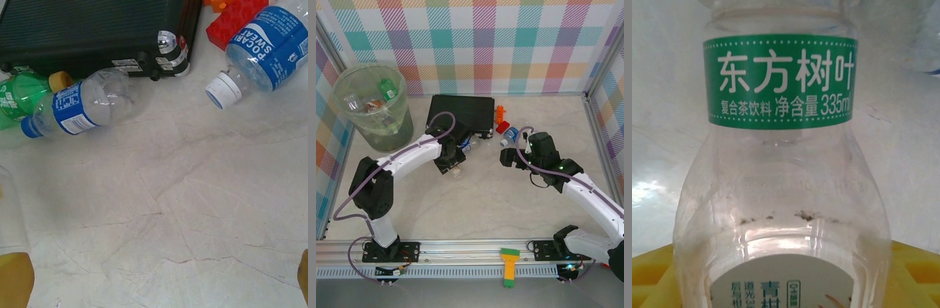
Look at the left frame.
Operator: gripper to the green bottle at (x=11, y=103): go left or go right?
Robot: left
Operator: side-to-side offset of the blue label at (x=70, y=108) from fingertips
Give it in mm.
Robot: 103 mm left
Operator: For alignment with the red toy brick at (x=235, y=17), what lateral step should the arm take in mm?
Robot: 79 mm right
Operator: Along the gripper's forward direction, how far do the fingertips have left to the Pocari Sweat bottle at (x=267, y=48) in mm?
Robot: 173 mm
